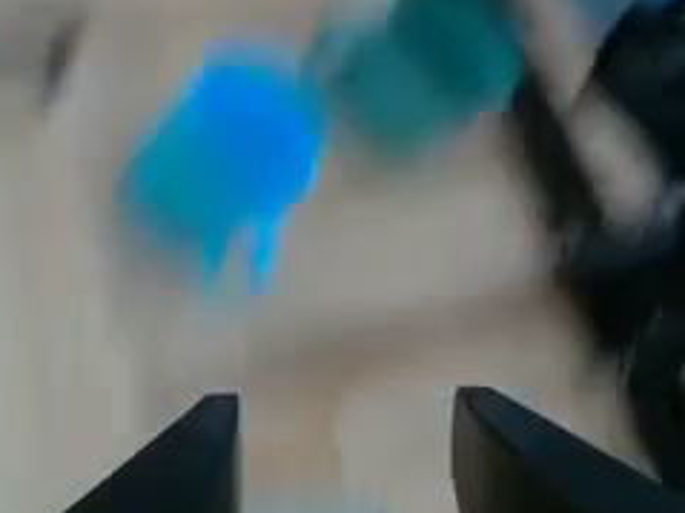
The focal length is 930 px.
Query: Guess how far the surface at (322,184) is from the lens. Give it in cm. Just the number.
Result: 65.6
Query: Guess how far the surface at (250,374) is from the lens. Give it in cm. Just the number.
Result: 55.3
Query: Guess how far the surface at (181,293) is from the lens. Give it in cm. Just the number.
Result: 54.4
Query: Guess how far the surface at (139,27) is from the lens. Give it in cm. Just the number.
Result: 60.2
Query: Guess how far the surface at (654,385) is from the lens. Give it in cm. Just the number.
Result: 78.8
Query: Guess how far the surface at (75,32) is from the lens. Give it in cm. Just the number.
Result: 56.6
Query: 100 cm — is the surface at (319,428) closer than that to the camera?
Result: yep
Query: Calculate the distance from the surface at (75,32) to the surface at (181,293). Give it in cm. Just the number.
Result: 17.7
